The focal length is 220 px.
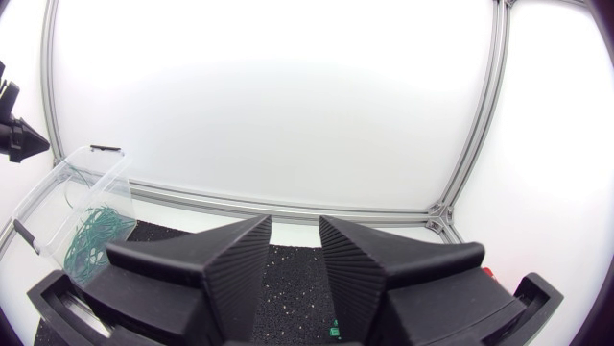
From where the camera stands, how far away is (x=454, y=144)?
48.3 centimetres

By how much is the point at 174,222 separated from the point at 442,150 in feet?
2.323

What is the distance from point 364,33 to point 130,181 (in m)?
0.695

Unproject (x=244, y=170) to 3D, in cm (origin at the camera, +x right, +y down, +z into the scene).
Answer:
(-12.7, 2.0, 50.6)

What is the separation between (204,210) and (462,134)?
2.336 ft

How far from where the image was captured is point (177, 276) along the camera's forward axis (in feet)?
0.116

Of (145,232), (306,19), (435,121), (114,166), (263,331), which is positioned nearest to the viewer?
(263,331)

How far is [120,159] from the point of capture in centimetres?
34.6

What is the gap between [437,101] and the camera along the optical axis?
1.415 ft

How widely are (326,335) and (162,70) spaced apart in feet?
1.966

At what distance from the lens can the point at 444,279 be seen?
0.121ft

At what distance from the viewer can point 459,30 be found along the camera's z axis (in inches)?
13.47

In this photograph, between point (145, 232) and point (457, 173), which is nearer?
point (145, 232)

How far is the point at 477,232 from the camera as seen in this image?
0.417 meters

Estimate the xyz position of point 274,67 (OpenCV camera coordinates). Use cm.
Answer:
(-4.5, -18.4, 39.8)

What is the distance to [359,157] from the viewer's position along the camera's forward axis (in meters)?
0.498

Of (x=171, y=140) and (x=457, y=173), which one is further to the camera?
(x=457, y=173)

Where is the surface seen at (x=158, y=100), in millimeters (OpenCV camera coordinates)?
(-315, -140, 408)

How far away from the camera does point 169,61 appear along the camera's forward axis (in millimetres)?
369

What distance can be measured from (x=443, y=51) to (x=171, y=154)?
0.699 meters

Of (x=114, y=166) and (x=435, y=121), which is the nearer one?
(x=114, y=166)

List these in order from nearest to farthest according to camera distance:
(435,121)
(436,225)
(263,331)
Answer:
(263,331)
(435,121)
(436,225)

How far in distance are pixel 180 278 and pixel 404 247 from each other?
0.180 feet
